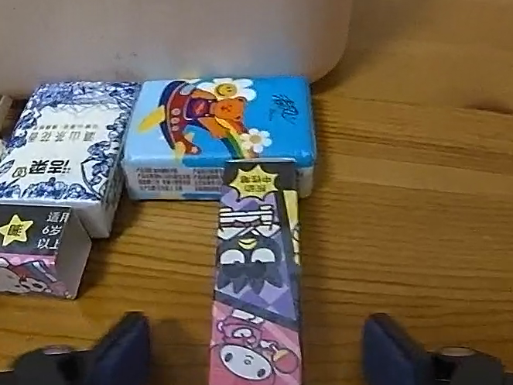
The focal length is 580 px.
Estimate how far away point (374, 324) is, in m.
0.130
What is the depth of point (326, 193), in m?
0.209
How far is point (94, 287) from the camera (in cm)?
18.5
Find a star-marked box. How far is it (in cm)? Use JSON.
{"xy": [6, 249], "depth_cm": 16.6}
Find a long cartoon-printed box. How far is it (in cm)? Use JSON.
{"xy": [255, 322], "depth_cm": 14.8}
